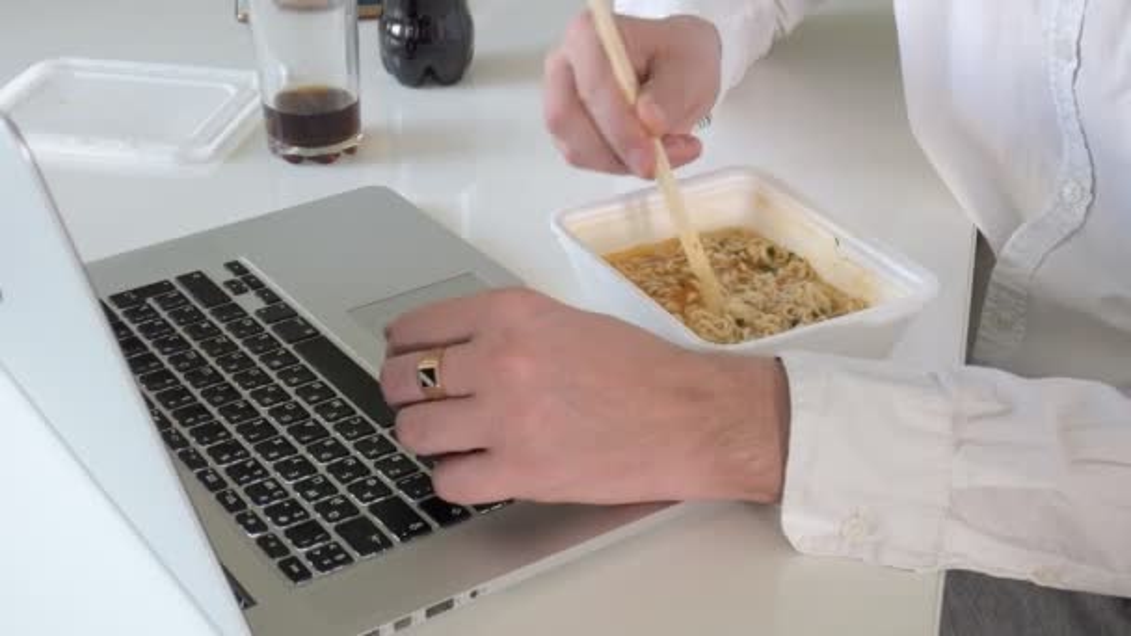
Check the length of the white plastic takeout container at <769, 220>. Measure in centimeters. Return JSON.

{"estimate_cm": 20.4}

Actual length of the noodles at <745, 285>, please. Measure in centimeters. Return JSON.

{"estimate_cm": 13.9}

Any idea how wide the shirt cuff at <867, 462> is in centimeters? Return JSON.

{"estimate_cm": 9.8}

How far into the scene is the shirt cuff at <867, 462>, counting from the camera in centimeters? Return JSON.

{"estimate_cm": 97.9}

